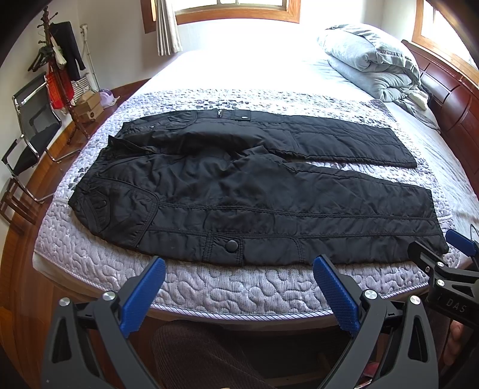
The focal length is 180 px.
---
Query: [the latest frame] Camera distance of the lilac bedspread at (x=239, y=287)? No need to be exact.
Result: About 250 mm
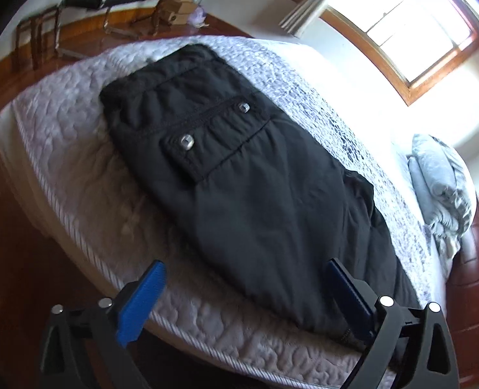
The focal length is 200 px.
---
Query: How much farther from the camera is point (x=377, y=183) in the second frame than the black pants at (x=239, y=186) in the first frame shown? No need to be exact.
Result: 205 mm
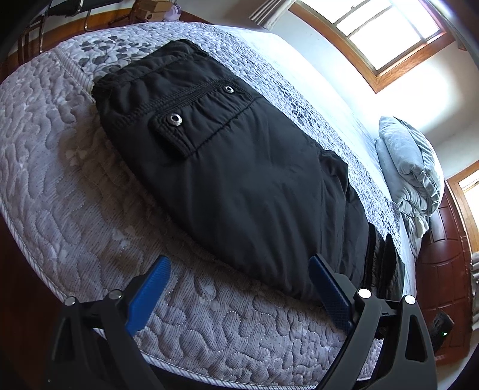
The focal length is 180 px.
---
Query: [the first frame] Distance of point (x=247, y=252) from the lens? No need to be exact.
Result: About 270 mm
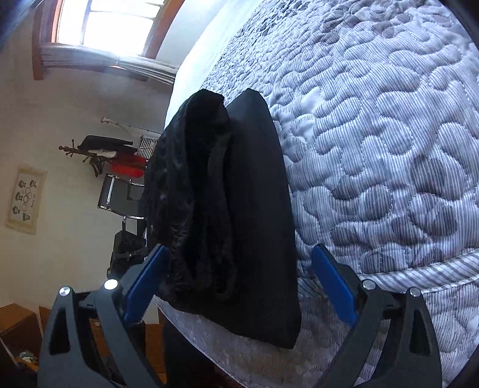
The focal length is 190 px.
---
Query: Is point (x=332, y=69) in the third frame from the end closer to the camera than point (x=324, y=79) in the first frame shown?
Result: No
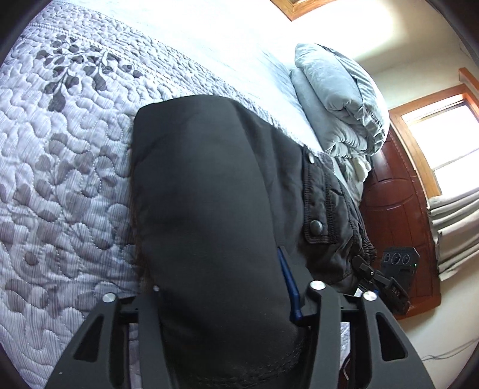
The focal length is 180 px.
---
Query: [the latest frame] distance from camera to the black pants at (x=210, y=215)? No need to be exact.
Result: About 107 mm
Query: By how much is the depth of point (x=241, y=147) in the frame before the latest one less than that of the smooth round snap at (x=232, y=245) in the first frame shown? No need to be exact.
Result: 131 mm
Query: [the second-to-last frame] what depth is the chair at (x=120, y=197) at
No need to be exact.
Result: About 1829 mm
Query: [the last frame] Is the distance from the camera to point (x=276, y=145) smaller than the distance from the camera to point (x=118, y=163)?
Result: No
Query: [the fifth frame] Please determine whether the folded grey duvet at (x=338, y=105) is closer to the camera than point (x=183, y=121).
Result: No
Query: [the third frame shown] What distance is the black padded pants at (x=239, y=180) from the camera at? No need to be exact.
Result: About 143 mm
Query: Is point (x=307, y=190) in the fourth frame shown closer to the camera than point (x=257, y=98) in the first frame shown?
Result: Yes
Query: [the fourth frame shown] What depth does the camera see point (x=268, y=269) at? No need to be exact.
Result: About 118 mm
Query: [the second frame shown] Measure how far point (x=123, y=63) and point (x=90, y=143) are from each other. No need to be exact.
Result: About 150 mm
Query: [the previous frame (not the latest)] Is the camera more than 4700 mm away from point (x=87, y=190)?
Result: No
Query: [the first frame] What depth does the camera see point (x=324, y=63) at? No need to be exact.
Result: About 1030 mm
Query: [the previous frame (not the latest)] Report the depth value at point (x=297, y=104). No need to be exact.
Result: About 152 mm
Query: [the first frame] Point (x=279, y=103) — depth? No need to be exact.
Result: About 595 mm
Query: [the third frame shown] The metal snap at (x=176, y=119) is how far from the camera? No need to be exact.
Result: About 119 mm
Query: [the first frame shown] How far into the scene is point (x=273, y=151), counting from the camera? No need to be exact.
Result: About 378 mm
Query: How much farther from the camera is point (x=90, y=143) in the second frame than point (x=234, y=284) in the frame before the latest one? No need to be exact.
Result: 21 mm
